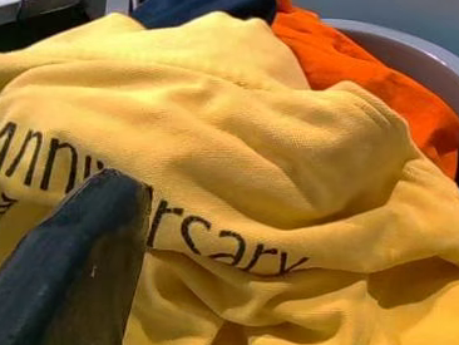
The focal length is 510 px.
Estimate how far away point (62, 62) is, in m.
0.24
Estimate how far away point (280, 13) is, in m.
0.36
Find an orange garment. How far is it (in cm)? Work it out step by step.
Location: (329, 57)
Opposite edges: (274, 19), (457, 152)
Apparent size = sqrt((457 - 274)**2 + (152 - 19)**2) = 226 px
True size ~ 15.2 cm
Depth = focal length * true size / apparent size = 510 * 15.2 / 226 = 34.3 cm
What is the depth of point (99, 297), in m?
0.08
